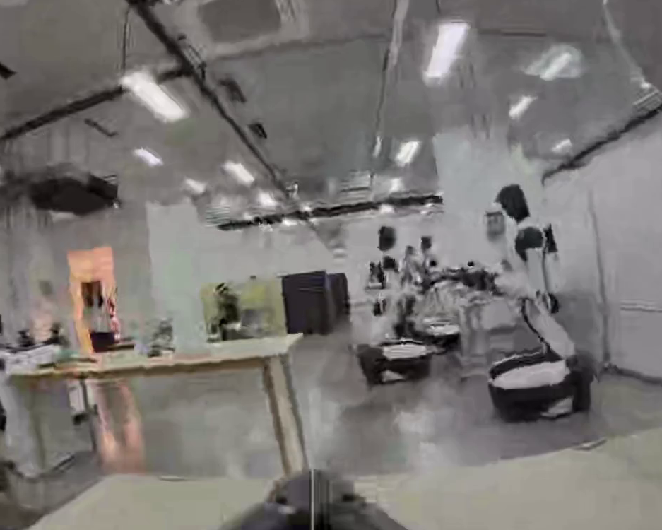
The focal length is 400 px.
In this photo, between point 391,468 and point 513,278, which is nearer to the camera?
point 391,468

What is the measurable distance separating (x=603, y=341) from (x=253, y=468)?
10.067 feet

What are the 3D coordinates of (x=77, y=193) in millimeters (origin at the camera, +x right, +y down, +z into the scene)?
(-4461, -1350, 6158)

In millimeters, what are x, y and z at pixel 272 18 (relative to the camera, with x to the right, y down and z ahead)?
(-460, -2082, 2965)

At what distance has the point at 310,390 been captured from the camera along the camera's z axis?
161.08 inches

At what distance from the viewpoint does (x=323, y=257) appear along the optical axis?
8500mm

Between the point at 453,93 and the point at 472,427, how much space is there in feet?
17.50

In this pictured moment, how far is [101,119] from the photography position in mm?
6786

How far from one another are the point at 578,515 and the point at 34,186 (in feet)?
24.64

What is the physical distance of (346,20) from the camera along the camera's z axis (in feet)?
18.39

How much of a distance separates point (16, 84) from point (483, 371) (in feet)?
26.78

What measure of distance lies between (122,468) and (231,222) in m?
6.55

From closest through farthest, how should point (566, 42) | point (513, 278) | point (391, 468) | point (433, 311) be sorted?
point (391, 468) → point (513, 278) → point (433, 311) → point (566, 42)

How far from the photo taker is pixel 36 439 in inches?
76.33

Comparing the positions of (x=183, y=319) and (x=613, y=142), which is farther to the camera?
(x=613, y=142)

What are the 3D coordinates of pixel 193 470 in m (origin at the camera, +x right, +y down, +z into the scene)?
(-0.860, 1.281, 2.199)

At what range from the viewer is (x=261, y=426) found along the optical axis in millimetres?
3048

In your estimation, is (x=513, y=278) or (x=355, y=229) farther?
(x=355, y=229)

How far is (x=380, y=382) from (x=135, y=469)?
7.929 feet

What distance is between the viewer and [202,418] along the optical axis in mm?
3400

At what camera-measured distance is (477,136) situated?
19.278 feet

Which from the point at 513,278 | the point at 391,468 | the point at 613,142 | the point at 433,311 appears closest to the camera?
the point at 391,468

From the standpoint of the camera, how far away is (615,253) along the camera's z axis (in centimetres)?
278.2
